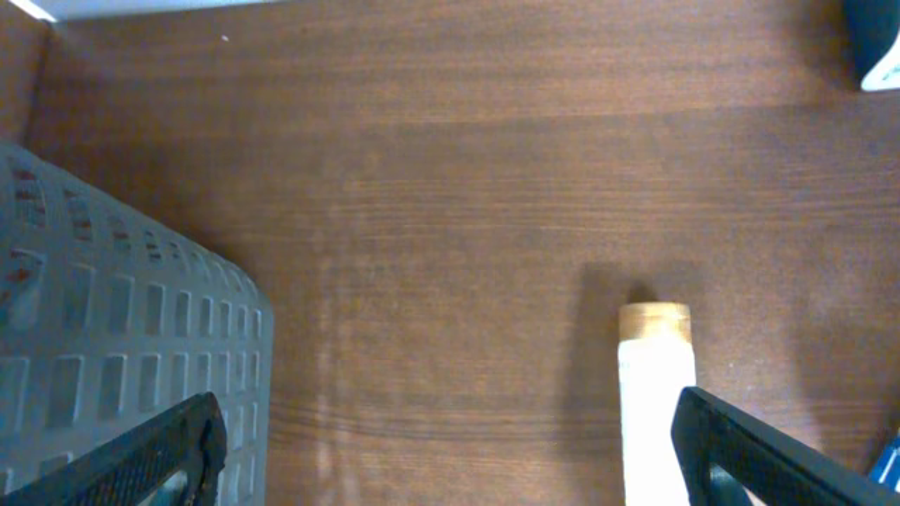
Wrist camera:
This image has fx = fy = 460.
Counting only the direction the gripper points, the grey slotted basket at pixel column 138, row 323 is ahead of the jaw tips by 4.4 inches.
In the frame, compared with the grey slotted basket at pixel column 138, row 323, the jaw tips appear lower.
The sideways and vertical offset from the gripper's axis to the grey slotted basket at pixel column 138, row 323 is 6.0 inches to the left and 2.2 inches down.
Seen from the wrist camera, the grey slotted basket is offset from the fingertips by 6.0 inches to the left.
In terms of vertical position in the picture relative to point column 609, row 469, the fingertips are further up.
